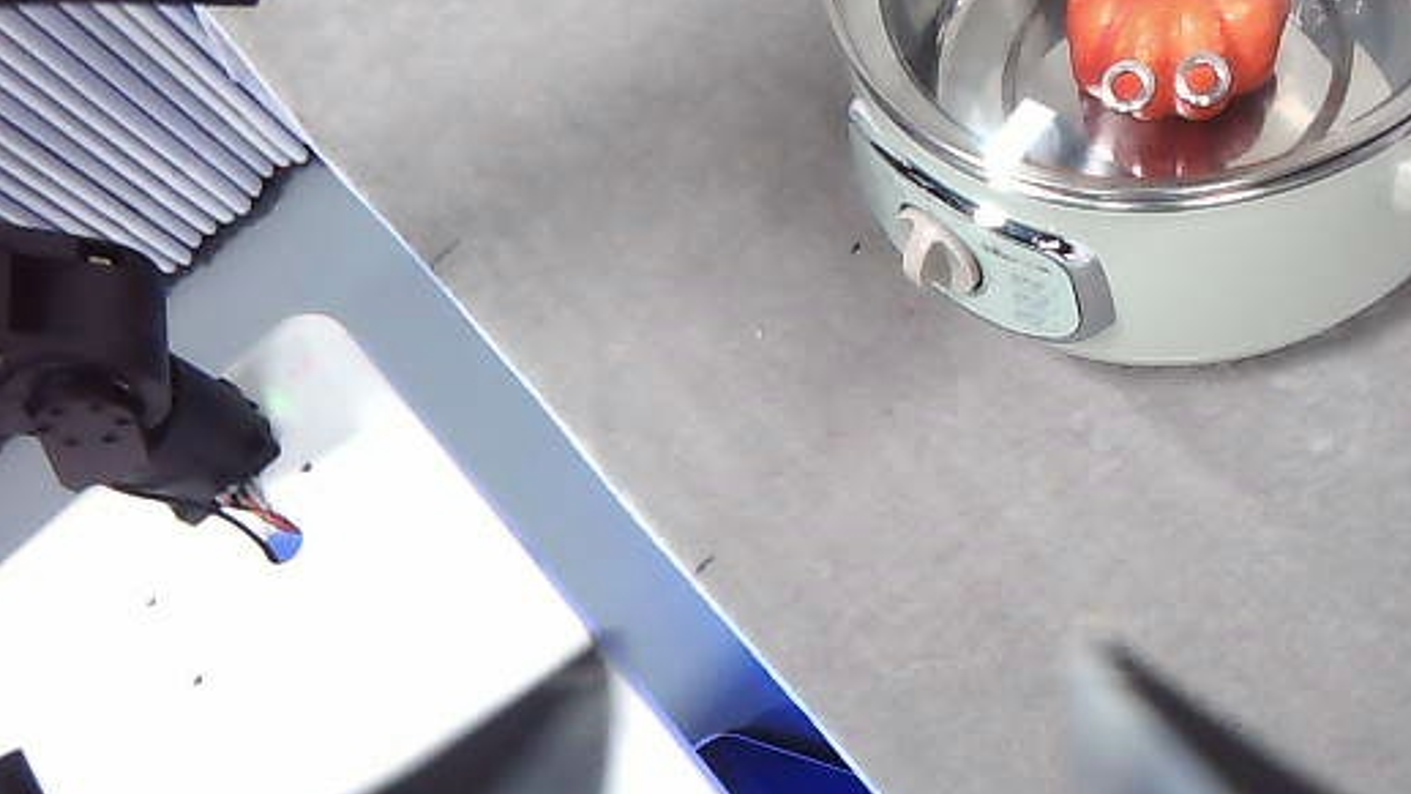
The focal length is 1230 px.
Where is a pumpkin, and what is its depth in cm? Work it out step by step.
Position in the image: (1174, 4)
Edge pixels: (1068, 9), (1289, 9)
Size in pixels = 1289 - 1068 = 221 px
Real size ~ 7.8 cm
Depth = focal length * real size / size in pixels = 1230 * 7.8 / 221 = 43.4 cm
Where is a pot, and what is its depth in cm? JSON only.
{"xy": [1240, 279], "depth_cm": 41.1}
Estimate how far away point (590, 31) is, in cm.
64.0
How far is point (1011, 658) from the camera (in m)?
0.472
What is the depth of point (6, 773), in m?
0.365
